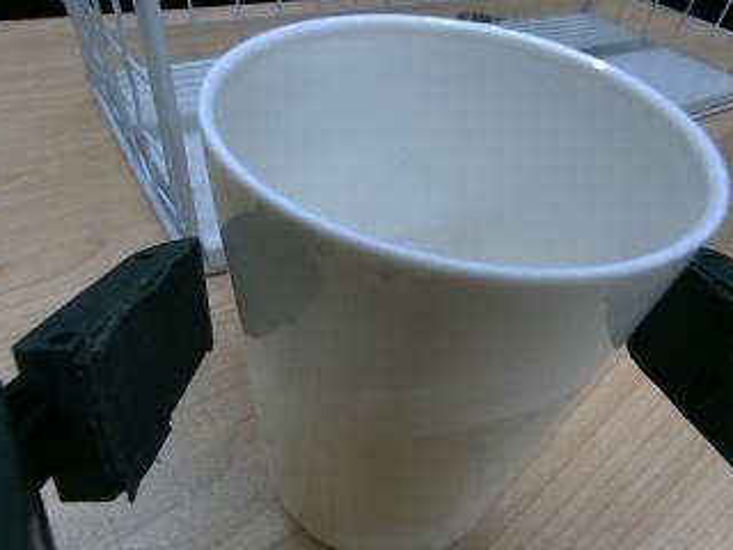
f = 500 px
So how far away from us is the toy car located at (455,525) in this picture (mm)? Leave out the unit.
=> toy car not found
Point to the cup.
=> (450,285)
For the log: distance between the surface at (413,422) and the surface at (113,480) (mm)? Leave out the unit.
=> 41
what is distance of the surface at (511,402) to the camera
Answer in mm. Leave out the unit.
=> 65
